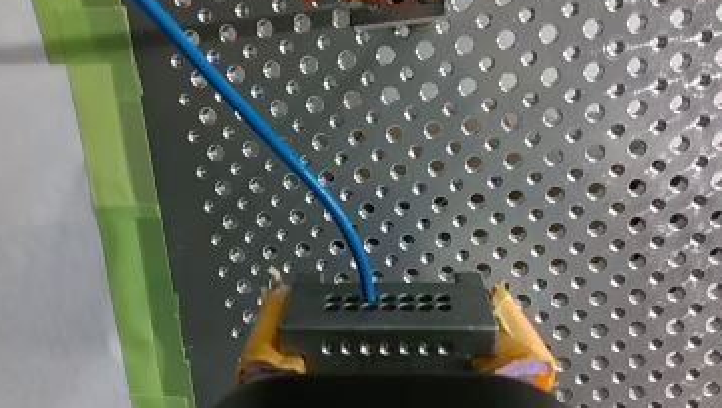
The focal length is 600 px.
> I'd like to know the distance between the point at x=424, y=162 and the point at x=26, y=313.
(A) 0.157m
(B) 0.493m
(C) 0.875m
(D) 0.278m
(D)
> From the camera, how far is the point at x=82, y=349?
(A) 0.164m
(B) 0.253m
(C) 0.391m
(C)
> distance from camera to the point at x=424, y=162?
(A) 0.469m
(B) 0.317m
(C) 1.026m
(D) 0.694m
(B)
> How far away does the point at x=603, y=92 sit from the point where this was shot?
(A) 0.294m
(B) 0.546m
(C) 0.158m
(A)
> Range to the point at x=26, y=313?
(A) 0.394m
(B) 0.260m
(A)
